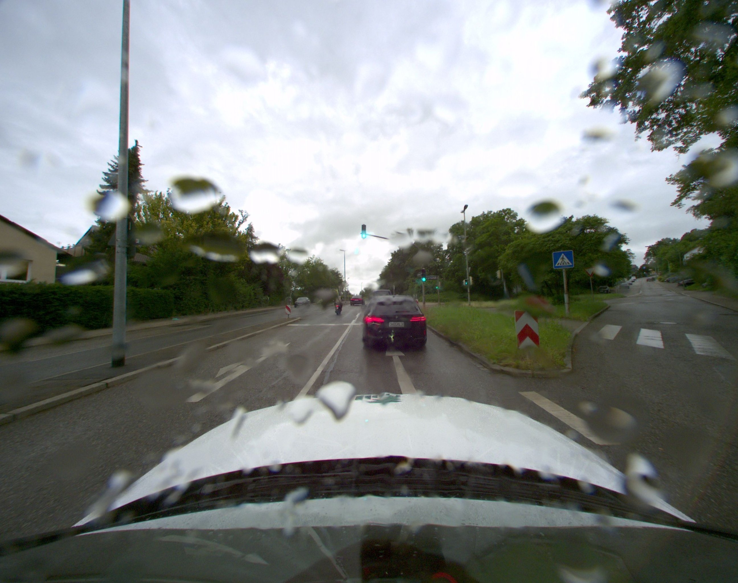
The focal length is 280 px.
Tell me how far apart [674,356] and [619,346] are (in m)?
1.20

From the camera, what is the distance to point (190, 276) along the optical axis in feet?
71.7

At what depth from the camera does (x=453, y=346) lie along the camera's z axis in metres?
7.91

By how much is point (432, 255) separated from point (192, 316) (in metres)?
44.8

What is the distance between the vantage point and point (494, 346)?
5.61m

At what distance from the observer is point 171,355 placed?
684cm

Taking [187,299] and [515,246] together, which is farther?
[187,299]

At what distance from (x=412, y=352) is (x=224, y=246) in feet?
75.6

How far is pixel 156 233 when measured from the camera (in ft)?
70.1

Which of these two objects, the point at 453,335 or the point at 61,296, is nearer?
the point at 453,335

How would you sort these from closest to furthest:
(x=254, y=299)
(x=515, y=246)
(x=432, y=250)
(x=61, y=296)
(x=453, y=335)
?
(x=453, y=335), (x=61, y=296), (x=515, y=246), (x=254, y=299), (x=432, y=250)

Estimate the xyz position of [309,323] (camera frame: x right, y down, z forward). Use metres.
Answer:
(-3.54, 1.81, 15.15)

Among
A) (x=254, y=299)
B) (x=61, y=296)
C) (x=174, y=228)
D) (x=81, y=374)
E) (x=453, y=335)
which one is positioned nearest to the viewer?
(x=81, y=374)

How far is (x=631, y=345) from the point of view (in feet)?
23.5

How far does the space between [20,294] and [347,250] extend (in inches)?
1753

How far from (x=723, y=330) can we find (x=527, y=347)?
890 centimetres

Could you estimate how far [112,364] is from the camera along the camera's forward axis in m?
6.04

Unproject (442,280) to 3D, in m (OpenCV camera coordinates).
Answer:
(12.18, -1.60, 49.43)

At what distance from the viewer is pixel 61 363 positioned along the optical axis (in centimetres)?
714

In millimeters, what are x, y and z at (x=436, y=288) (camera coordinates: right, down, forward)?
(10674, -162, 47627)

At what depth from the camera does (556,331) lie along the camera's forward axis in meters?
7.86

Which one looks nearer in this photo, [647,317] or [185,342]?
[185,342]

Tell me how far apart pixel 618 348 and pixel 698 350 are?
1513 millimetres
